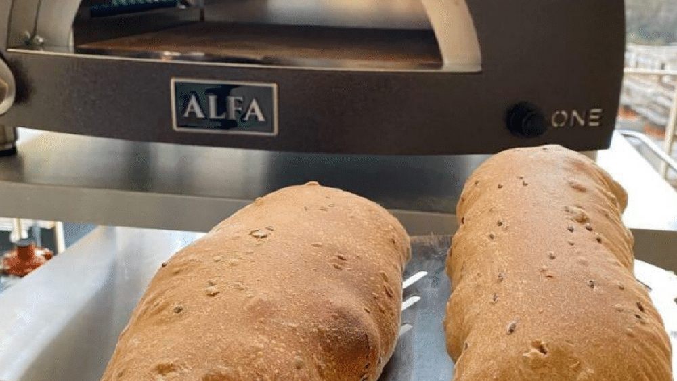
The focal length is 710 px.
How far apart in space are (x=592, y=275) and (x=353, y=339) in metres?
0.16

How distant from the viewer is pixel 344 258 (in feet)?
1.80

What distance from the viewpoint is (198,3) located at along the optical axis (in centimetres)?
126

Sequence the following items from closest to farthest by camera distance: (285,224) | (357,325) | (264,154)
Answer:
(357,325) → (285,224) → (264,154)

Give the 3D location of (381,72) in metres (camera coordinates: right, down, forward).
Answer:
(0.05, -0.14, 0.87)

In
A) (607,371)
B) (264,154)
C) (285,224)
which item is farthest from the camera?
(264,154)

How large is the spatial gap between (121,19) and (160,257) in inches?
17.9

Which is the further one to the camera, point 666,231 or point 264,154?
point 264,154

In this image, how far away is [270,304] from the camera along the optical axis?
0.45 metres

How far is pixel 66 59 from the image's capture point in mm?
929

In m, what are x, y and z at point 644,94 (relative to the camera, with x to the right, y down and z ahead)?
(0.87, -0.27, 2.02)

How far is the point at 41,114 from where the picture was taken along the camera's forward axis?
959 millimetres

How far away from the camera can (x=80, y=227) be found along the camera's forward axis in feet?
5.74

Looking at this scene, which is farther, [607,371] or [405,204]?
[405,204]

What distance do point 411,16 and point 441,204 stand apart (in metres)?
0.37

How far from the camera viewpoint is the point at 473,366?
436 millimetres

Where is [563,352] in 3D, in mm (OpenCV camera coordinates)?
(128, 93, 405)

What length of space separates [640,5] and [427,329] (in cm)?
143

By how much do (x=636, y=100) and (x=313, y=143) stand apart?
1.44m

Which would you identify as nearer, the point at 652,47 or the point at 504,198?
the point at 504,198

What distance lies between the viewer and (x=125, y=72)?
91 cm

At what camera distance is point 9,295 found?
0.71 m

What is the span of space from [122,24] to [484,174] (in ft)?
2.22
